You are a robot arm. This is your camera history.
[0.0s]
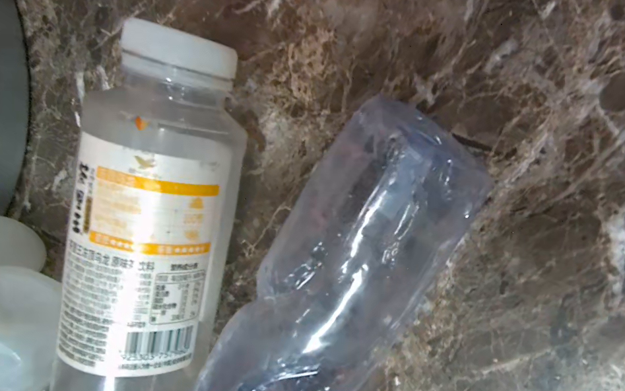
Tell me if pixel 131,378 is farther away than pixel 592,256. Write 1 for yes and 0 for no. 1
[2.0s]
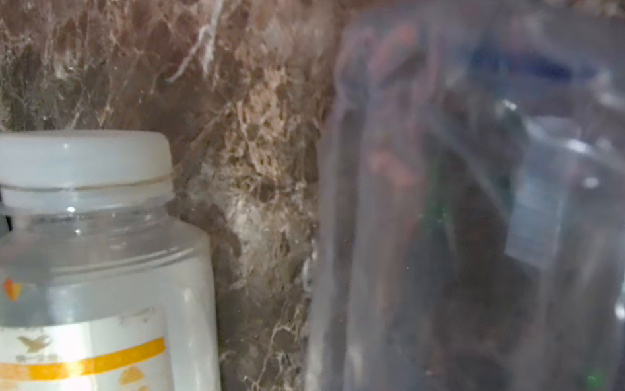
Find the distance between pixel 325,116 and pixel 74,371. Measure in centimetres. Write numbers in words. Nine centimetres.
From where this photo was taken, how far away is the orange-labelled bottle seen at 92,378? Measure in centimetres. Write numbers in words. Thirteen centimetres.
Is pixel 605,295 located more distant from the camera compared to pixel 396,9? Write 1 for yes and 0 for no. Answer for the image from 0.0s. 0
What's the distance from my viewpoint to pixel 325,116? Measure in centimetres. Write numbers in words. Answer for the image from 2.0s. Thirteen centimetres.
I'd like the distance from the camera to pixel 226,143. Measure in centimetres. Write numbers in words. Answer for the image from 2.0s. Sixteen centimetres.
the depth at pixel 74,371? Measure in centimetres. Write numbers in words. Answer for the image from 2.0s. Thirteen centimetres.
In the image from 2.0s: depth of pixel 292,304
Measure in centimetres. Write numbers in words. Fifteen centimetres.
